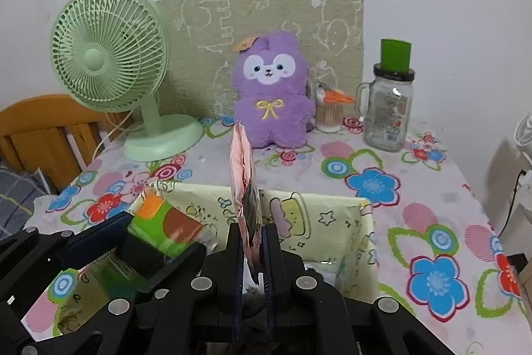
From the camera's spot, on which side of the thin pink packet near (242,168) should I tell someone to look for the green fan, right or left?
A. right
B. left
-> B. left
If a tracker's offset is estimated x minus true x (rightward positive), and it put the estimate on the purple plush when the truth was the green fan, is the offset negative or positive?
A. negative
B. positive
-> B. positive
Suppose the thin pink packet near (242,168) and the green fan traded spots. Would the thin pink packet near (242,168) then be farther from the camera than the green fan?
A. no
B. yes
-> B. yes
Would the thin pink packet near (242,168) need a longer hook than the green fan to pull it in to the camera?
A. no
B. yes
-> A. no
In a top-to-bottom list of what's in the photo, would the thin pink packet near (242,168) be placed ahead of the purple plush?
A. yes
B. no
-> B. no
